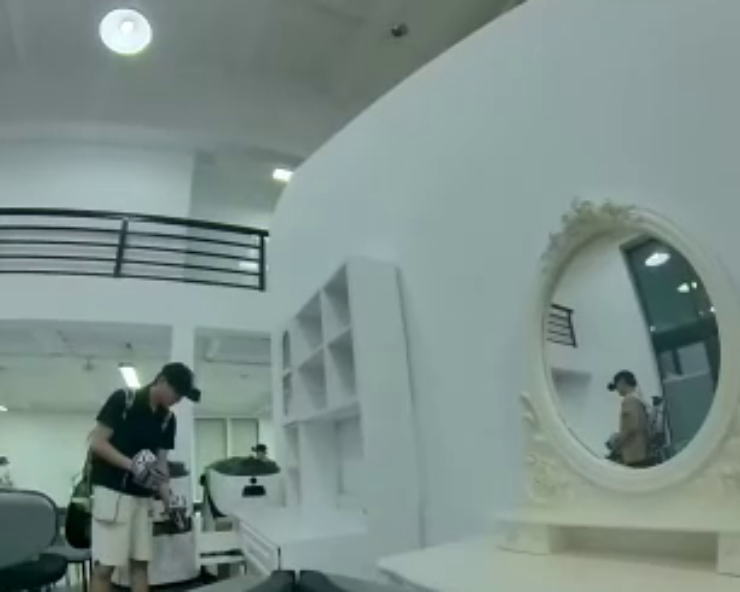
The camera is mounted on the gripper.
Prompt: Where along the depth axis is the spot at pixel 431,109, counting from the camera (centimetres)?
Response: 171 cm

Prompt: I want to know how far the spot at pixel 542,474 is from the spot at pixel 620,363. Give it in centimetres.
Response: 35 cm

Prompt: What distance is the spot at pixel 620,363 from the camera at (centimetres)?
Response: 85 cm

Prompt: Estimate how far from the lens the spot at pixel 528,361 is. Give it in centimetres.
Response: 105 cm

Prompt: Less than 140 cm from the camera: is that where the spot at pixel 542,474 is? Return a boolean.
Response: True

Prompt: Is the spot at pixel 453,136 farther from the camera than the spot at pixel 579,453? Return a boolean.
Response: True

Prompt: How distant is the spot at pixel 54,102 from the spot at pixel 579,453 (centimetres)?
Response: 574 cm

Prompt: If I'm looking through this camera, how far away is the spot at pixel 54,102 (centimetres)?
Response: 342 cm

